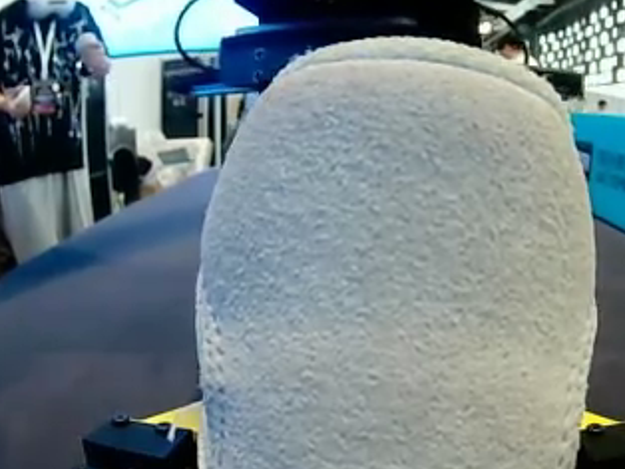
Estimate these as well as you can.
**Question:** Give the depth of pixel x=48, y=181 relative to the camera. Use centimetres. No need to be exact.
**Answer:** 112cm

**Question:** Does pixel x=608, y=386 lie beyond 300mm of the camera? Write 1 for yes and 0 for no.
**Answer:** 0

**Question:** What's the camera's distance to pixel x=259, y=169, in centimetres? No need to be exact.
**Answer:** 6cm

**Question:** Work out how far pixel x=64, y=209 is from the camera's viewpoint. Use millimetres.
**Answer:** 1221mm

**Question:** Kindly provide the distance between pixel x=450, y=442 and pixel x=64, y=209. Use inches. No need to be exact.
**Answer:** 57in

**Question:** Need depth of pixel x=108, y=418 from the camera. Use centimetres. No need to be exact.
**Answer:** 15cm

